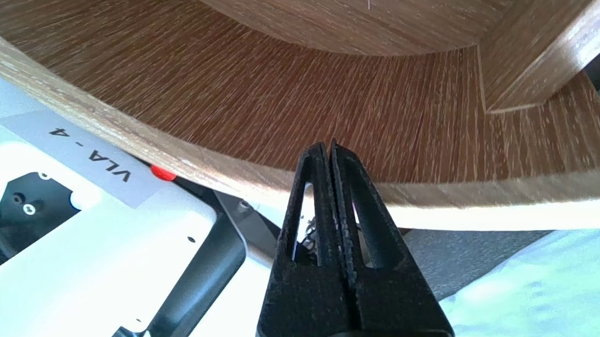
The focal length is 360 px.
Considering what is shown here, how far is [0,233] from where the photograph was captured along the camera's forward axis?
0.305 m

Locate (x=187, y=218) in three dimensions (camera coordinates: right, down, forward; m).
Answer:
(-0.081, 0.036, 0.252)

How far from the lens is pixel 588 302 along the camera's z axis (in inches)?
14.67

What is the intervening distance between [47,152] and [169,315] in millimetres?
163

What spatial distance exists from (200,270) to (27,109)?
0.169 metres

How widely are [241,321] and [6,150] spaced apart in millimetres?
198

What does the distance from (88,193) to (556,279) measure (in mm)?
481

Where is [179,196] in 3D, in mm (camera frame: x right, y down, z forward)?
(-88, 21, 257)

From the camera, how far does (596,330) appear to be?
0.358 metres

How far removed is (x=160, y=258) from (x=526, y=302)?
1.390ft

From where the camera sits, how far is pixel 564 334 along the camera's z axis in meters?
0.383

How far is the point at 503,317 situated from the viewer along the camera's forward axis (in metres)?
0.449

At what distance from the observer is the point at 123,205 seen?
222 millimetres

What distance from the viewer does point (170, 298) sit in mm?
295

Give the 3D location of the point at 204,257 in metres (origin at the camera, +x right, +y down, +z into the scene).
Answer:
(-0.075, 0.070, 0.276)

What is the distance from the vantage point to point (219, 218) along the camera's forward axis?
27.6 cm

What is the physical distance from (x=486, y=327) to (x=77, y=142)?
1.653ft

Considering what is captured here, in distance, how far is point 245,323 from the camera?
0.277m
